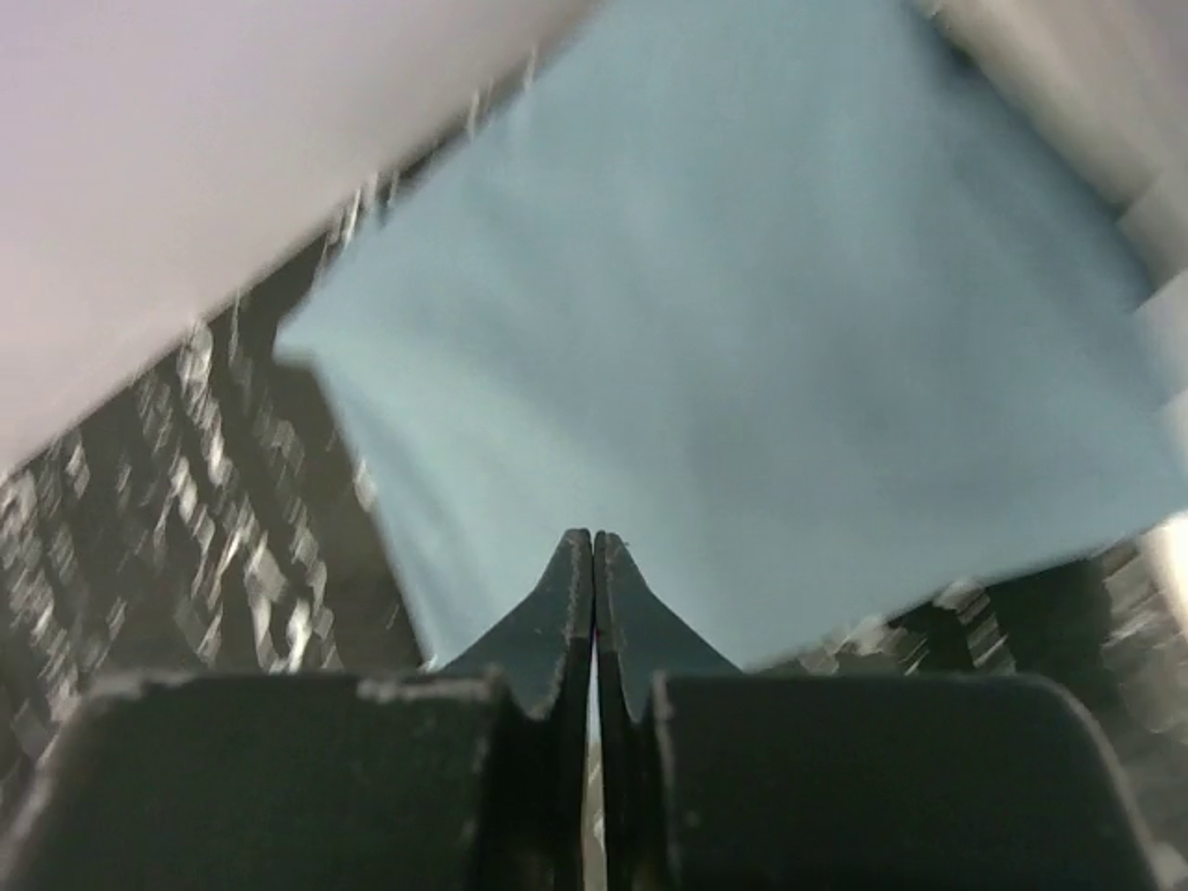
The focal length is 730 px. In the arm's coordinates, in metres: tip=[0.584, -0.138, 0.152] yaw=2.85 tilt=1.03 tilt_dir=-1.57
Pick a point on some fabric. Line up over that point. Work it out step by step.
Fabric: at (761, 305)
Where the gripper would land: (742, 536)
Offset right in the image: about 0.011 m
Offset up in the image: about 0.079 m
Image right, in the arm's axes = (cos(yaw), sin(yaw)) = (cos(2.85), sin(2.85)) = (-0.958, 0.287)
Image up, in the arm's axes = (-sin(yaw), cos(yaw)) = (-0.287, -0.958)
Move = offset right * image right + offset up * image up = 0.011 * (-0.958, 0.287) + 0.079 * (-0.287, -0.958) = (-0.033, -0.073) m
Target = tip + move = (0.584, -0.138) + (-0.033, -0.073) = (0.551, -0.211) m
Distance to move = sqrt((-0.033)^2 + (-0.073)^2) = 0.080 m
Already lined up (within 0.02 m)? 0.080 >= 0.02, so no
